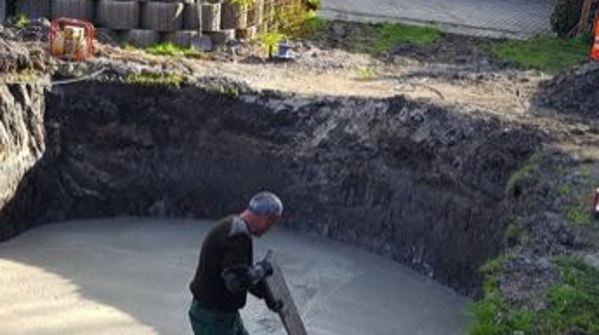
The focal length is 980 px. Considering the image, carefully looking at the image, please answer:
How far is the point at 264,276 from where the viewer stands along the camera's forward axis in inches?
278

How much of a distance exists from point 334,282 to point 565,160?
2.84 metres

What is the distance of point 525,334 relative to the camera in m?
6.64

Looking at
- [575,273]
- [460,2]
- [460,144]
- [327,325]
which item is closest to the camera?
[575,273]

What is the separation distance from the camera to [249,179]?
12.5 meters

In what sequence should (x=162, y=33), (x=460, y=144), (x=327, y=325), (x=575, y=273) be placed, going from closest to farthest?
(x=575, y=273)
(x=327, y=325)
(x=460, y=144)
(x=162, y=33)

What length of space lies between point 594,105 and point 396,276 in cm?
403

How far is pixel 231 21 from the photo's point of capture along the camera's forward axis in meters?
15.4

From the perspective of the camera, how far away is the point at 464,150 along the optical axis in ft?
37.4

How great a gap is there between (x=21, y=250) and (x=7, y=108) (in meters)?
1.67

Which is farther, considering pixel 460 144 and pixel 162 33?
pixel 162 33

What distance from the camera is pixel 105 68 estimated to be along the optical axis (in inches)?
494

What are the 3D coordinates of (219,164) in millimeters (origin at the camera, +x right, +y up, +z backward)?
(-1042, 44, -12624)

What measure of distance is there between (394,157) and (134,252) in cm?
334

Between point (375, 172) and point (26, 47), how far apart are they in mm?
4694

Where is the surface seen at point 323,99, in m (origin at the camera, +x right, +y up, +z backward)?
(0.30, 0.87, -12.65)

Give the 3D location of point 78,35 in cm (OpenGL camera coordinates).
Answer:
(-290, 173, -1274)

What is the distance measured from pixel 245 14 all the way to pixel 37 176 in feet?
17.5

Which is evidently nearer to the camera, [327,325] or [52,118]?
[327,325]

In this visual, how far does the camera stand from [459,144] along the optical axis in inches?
452

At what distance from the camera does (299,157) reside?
12.4 meters

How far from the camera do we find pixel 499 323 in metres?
6.86

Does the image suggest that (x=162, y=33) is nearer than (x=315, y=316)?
No
